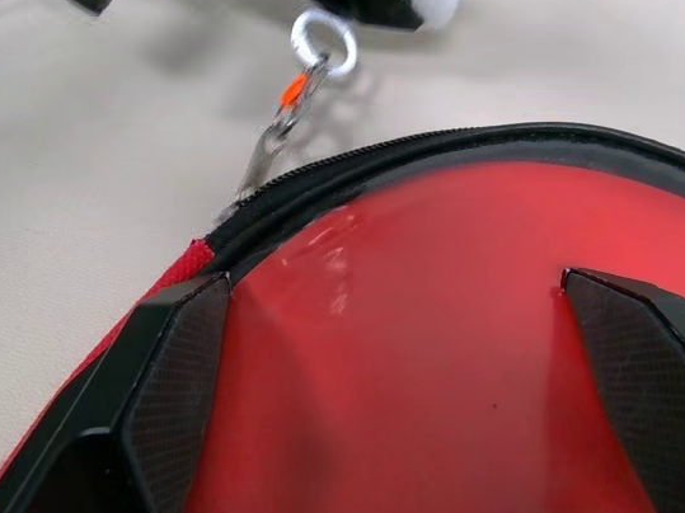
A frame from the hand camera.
Guess how far the spot at pixel column 422, row 0 is from the lens. Use metres. 0.136m
Seen from the camera, which is farther off, the spot at pixel column 322, row 262 or the spot at pixel column 376, row 6? The spot at pixel column 376, row 6
Judge whether the spot at pixel column 505, row 174 lies more than 0.08m away from the camera. Yes
please estimate depth for the spot at pixel column 219, row 459
Use metres. 0.086m
What's the camera depth reading for the spot at pixel column 611, row 268 in metres? 0.106m
What's the camera depth reading for the spot at pixel column 165, row 282 in metres? 0.098m
